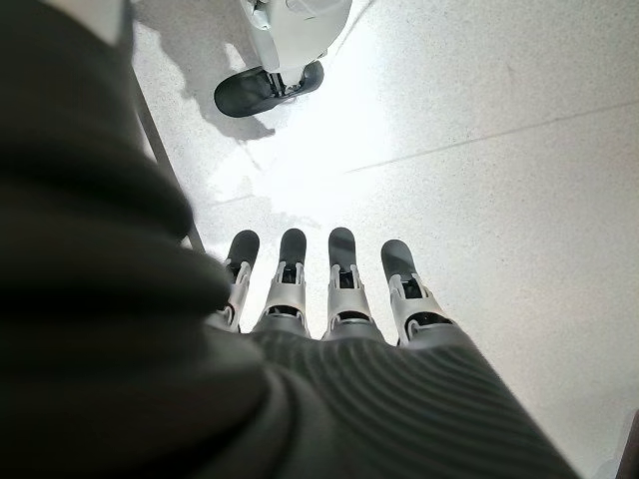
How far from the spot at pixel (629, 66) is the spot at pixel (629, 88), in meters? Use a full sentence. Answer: The spot at pixel (629, 88) and the spot at pixel (629, 66) are 0.034 m apart.
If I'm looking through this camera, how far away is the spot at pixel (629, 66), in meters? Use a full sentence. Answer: From the lens, the spot at pixel (629, 66) is about 0.504 m away.
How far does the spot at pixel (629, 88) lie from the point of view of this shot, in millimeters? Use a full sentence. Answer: Measured from the camera, the spot at pixel (629, 88) is 513 mm away.
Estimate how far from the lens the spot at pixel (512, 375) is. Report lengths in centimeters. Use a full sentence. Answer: The spot at pixel (512, 375) appears at a camera distance of 67.2 cm.
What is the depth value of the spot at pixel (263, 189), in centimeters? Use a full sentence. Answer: The spot at pixel (263, 189) has a depth from the camera of 54.8 cm.
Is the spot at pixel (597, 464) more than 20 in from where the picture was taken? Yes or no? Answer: yes
